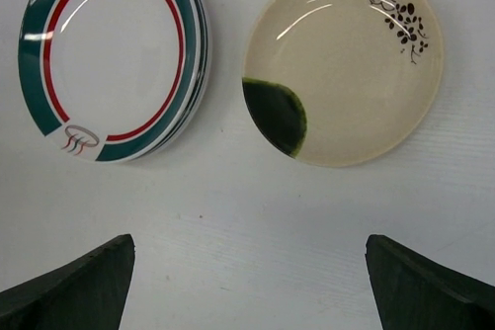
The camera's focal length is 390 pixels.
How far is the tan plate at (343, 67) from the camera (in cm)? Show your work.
Physical span ≈ 14.8 cm
Edge pixels: (252, 35), (434, 95)
Span in the image = √((434 - 252)² + (95 - 35)²) = 192 px
Depth = focal length × physical span / span in the image = 390 × 14.8 / 192 = 30.1 cm
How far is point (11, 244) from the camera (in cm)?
45.7
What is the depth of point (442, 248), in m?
0.293
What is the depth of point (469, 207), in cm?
28.4
